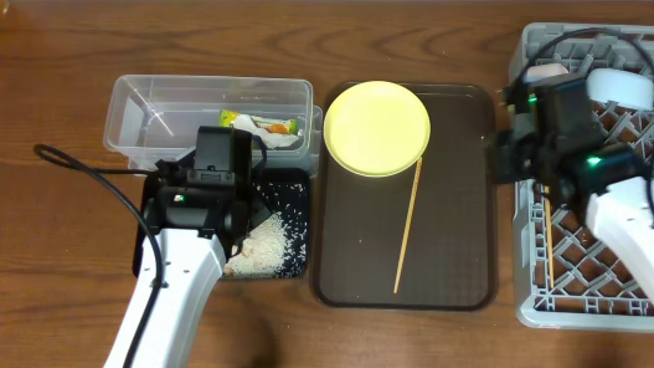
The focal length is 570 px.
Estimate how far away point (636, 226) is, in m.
0.506
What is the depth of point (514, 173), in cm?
73.0
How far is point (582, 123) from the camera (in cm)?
59.9
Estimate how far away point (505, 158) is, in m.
0.722
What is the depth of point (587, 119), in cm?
59.8
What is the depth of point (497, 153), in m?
0.717
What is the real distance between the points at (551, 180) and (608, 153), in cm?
6.1
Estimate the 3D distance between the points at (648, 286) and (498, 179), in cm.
26.4
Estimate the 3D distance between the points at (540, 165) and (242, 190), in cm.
37.0
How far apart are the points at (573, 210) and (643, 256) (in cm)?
10.4
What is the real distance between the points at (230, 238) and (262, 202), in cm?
16.4
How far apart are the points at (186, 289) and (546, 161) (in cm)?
40.8
